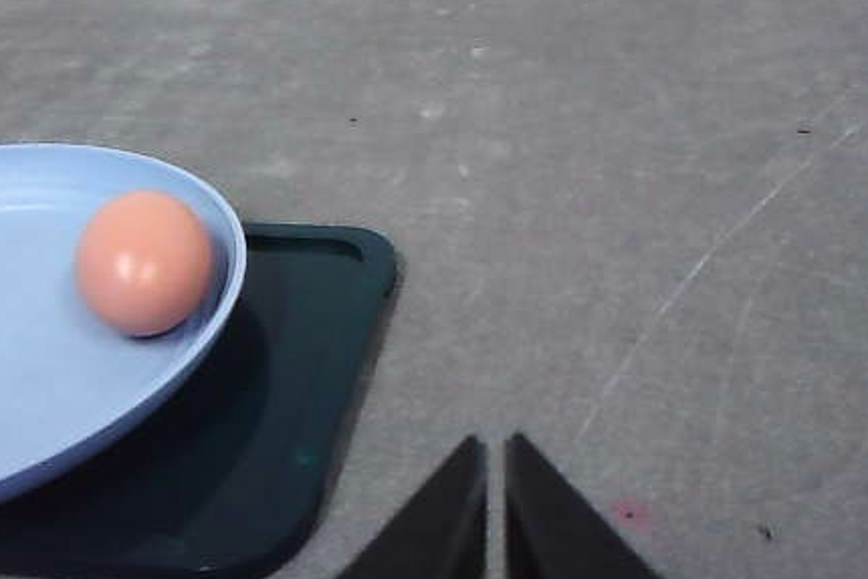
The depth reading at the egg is 29.3cm.
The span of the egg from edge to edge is 4.4cm.
